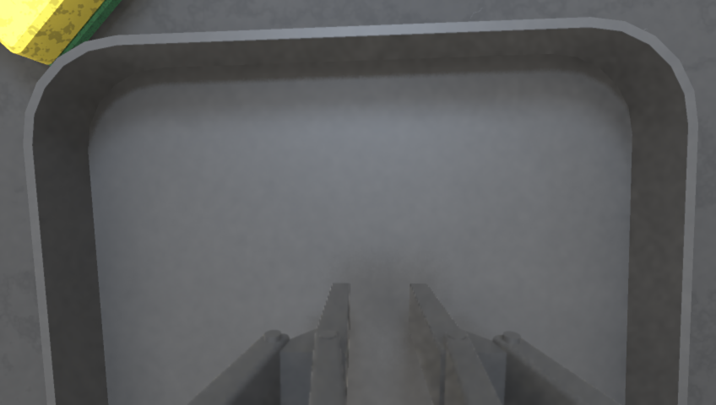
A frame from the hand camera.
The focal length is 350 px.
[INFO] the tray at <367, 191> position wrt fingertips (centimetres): left by 0, then up by 5, then forward by 2
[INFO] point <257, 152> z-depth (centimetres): 17
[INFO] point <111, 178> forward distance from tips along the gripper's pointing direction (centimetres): 3
